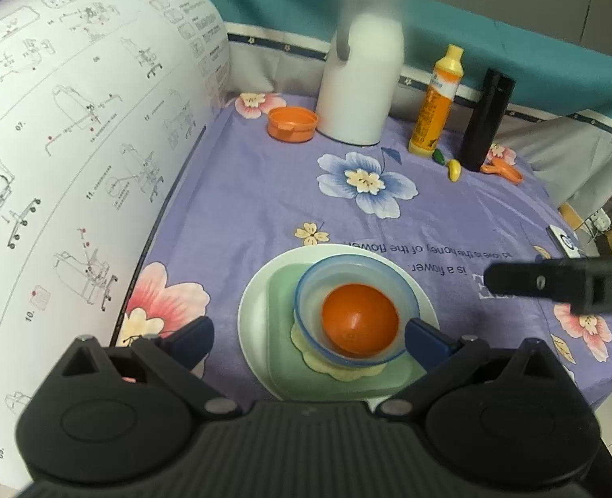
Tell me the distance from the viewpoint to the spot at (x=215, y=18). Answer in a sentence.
The estimated depth of the spot at (x=215, y=18) from the camera is 0.452 m.
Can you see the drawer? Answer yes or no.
No
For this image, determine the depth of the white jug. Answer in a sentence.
In this image, the depth of the white jug is roughly 0.448 m.
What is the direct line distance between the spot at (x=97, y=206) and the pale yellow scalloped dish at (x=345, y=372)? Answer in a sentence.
The direct distance between the spot at (x=97, y=206) and the pale yellow scalloped dish at (x=345, y=372) works out to 0.289 m.
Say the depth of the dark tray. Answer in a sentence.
I don't see the dark tray anywhere in the frame.
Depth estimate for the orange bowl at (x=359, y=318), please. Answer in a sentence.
Looking through the camera, the orange bowl at (x=359, y=318) is about 0.243 m away.
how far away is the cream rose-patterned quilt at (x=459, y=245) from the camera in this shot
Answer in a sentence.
I don't see a cream rose-patterned quilt.
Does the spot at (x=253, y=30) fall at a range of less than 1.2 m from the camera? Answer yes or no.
Yes
